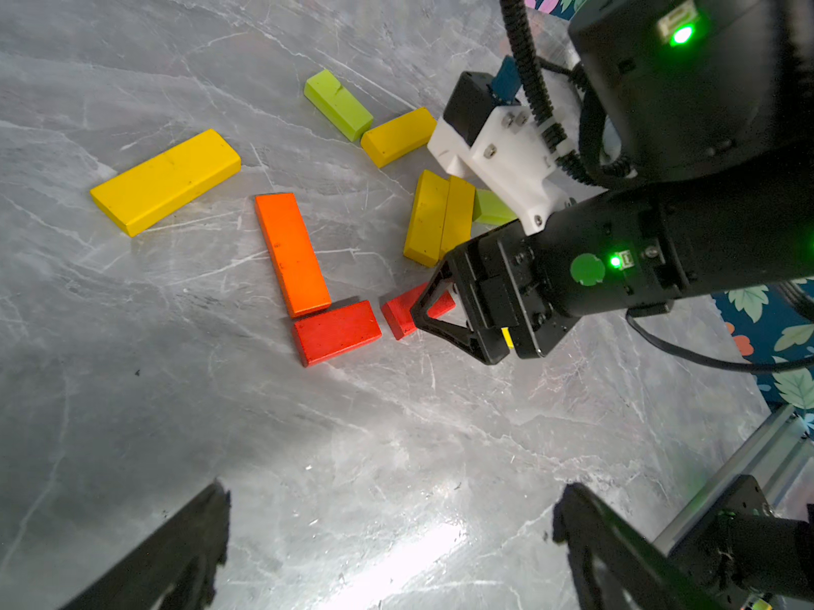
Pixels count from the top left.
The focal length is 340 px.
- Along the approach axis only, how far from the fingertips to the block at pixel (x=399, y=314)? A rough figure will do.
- around 18 centimetres
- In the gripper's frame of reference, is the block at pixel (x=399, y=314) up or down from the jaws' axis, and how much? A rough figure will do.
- down by 4 centimetres
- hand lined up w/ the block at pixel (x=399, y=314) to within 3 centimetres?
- no
